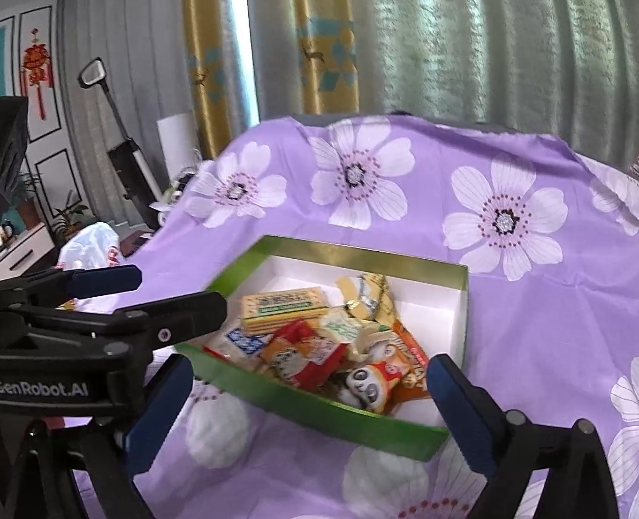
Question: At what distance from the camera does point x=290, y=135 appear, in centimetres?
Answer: approx. 55.7 centimetres

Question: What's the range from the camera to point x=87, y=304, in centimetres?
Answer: approx. 37.3 centimetres

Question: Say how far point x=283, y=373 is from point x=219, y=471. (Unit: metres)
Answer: approx. 0.103 metres

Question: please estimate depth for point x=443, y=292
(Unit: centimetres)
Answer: approx. 30.7 centimetres

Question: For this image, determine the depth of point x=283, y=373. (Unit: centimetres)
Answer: approx. 22.2 centimetres

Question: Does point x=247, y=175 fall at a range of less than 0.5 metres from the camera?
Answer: no

